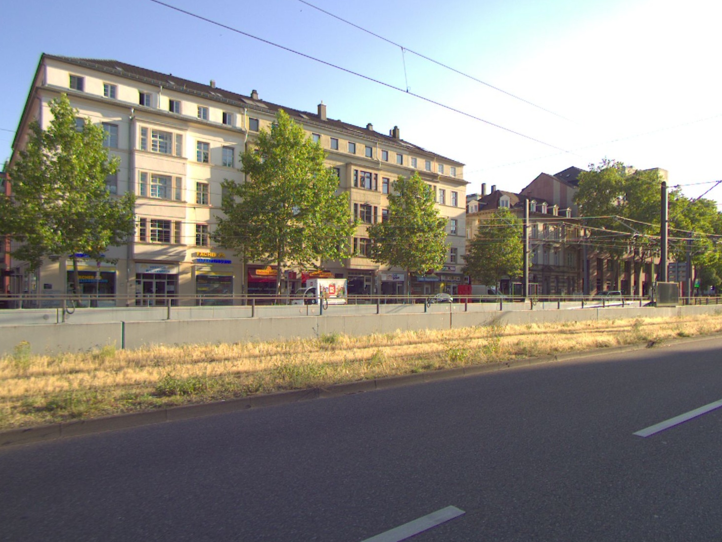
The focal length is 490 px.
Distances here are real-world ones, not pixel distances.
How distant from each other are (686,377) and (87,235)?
29.4 metres

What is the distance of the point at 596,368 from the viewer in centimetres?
891

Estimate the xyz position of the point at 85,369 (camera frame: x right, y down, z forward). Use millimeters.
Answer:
(-4157, 1430, 6984)

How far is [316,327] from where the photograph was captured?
12246mm

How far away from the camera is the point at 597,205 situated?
75.4 m

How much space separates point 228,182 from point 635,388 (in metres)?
32.9

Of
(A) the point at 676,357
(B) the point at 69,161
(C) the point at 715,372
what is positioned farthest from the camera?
(B) the point at 69,161

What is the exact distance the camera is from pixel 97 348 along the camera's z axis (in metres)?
8.13

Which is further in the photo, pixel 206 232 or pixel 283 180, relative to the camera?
pixel 206 232

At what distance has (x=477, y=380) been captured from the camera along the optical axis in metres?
7.43

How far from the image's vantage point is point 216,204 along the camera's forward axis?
41192mm

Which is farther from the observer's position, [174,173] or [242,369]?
[174,173]

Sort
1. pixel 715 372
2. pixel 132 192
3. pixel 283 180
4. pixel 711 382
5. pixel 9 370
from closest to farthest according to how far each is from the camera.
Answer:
pixel 9 370 < pixel 711 382 < pixel 715 372 < pixel 132 192 < pixel 283 180

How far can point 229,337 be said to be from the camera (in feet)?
34.9

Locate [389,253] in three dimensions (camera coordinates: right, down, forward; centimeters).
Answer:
(247, -153, 4465)

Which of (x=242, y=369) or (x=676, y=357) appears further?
(x=676, y=357)

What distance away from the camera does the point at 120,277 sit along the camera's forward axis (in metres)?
35.9

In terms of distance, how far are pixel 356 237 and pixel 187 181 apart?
18276 mm

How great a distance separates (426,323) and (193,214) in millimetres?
30142

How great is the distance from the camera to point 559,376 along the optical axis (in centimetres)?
793

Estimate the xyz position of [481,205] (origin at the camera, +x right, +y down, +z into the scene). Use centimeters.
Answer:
(1829, -967, 7721)

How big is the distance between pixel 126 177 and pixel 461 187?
41.0 metres

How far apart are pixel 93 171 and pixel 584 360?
32.5 meters
